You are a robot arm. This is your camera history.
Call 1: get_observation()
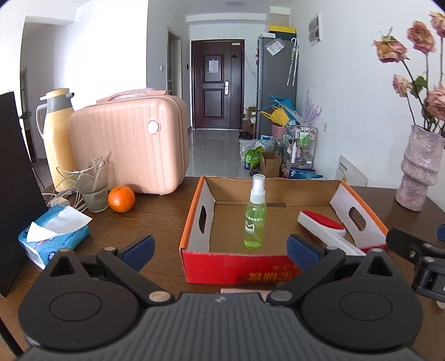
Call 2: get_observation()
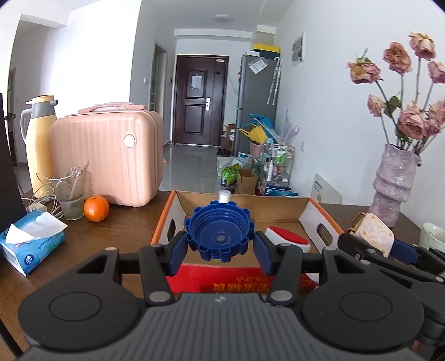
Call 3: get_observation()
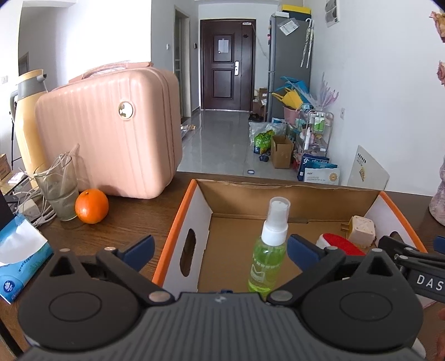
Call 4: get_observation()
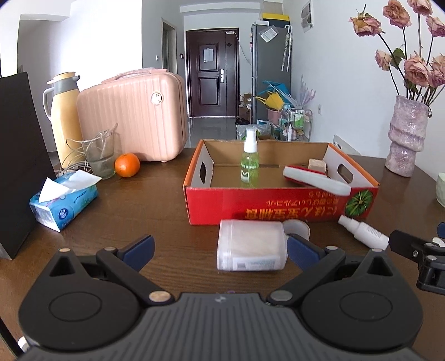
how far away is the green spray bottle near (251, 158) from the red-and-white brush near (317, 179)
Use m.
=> 0.12
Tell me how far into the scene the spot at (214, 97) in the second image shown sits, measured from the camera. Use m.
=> 4.36
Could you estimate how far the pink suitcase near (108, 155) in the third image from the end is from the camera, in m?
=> 0.43
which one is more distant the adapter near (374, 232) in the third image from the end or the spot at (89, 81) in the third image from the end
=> spot at (89, 81) in the third image from the end
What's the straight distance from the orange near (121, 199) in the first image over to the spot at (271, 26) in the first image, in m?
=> 3.22
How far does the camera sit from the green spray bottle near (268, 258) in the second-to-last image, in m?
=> 0.18
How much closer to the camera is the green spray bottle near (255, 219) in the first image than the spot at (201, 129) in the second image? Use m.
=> 4.32
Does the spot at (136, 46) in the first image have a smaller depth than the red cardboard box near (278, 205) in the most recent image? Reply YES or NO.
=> NO
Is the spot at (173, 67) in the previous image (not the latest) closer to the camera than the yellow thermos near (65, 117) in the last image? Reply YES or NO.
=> NO
